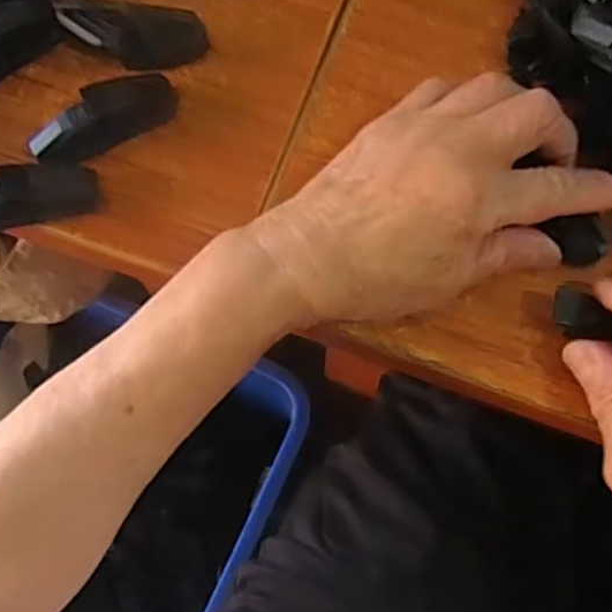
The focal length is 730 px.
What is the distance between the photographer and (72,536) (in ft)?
0.991

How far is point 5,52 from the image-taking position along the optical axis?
1.297 feet

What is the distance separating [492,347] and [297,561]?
0.543 feet

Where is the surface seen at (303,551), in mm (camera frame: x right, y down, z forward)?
(-1, 141, 405)

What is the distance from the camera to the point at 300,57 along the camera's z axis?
1.294 ft

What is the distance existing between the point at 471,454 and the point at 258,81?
23.3 cm

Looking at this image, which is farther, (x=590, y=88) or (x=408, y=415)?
(x=408, y=415)

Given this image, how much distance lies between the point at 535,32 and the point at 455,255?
133 mm

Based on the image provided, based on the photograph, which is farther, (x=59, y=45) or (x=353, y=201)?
(x=59, y=45)

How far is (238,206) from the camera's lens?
37.0 cm

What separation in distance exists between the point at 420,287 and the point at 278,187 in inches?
3.79

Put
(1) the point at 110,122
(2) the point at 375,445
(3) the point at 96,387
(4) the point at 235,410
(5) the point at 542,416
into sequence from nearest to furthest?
(3) the point at 96,387, (5) the point at 542,416, (1) the point at 110,122, (2) the point at 375,445, (4) the point at 235,410

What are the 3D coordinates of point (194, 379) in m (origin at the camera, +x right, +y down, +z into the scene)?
(-0.046, 0.031, 0.301)

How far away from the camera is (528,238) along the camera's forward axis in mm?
338

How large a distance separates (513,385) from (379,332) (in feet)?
0.221

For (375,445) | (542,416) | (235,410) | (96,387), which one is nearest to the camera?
(96,387)

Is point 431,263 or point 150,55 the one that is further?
point 150,55

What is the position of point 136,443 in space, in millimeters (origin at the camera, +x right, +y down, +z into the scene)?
(-71, 58, 304)

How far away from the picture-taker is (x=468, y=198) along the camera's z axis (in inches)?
12.02

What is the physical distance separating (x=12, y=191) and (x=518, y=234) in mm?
234

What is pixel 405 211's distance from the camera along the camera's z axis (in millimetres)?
307

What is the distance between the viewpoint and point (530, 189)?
0.315 meters

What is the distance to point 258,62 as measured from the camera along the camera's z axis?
395mm
